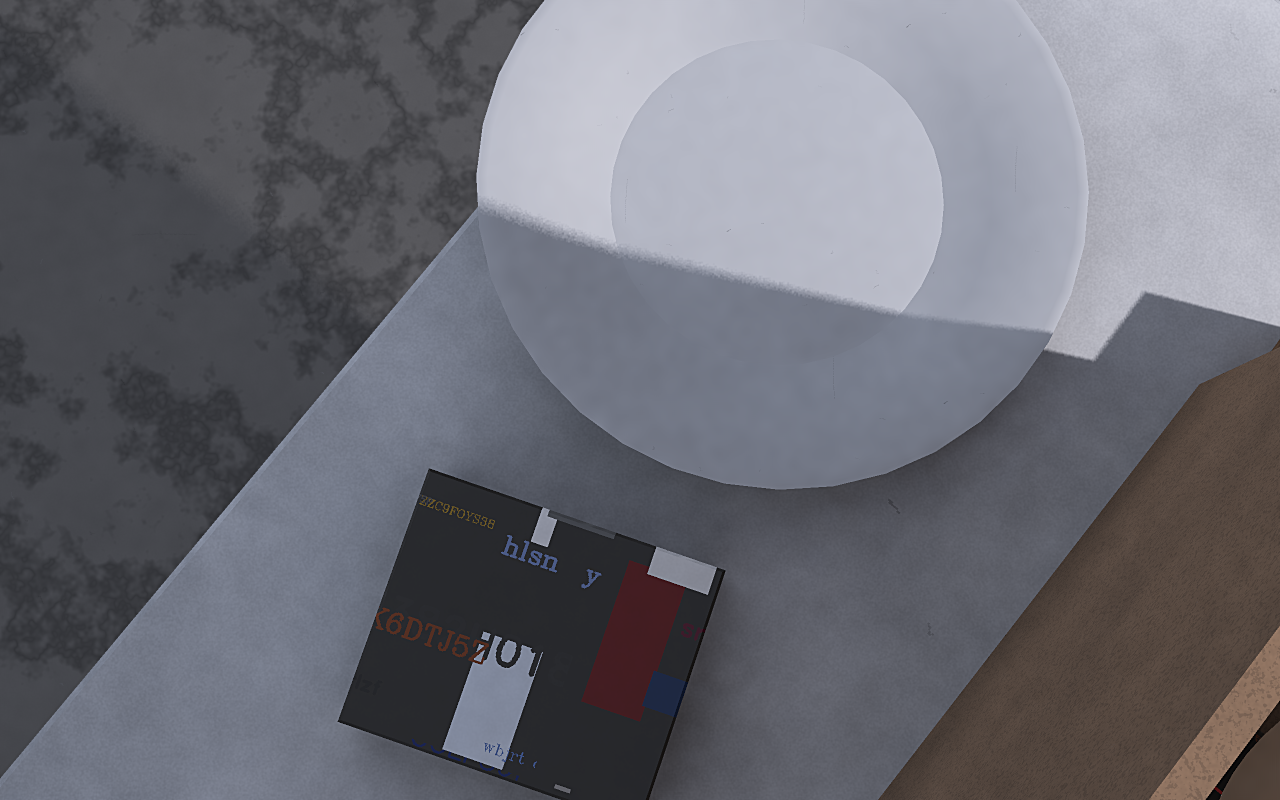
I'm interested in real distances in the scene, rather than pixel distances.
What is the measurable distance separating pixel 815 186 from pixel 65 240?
2.888ft

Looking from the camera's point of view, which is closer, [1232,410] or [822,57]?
[1232,410]

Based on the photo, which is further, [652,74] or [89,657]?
[89,657]

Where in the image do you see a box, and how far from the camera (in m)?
(531, 645), 0.495 m

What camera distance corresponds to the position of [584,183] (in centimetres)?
53.3

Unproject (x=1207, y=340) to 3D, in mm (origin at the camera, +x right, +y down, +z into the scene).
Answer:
(162, -17, 538)

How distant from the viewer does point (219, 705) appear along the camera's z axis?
0.520 metres

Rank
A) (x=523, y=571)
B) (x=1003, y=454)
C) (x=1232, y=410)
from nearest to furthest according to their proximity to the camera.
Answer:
(x=1232, y=410), (x=523, y=571), (x=1003, y=454)

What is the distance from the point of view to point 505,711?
0.493 meters

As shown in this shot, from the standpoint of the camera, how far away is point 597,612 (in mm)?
497

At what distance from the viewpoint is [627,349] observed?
0.524 m

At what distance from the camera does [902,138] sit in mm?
540

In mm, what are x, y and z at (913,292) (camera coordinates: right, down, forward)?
(77, -30, 534)

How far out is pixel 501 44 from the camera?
1319 mm

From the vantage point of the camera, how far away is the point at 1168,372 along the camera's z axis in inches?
21.11

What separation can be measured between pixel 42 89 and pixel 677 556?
951 mm

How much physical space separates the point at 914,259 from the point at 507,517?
5.44 inches

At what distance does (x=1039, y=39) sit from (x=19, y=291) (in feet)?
3.067
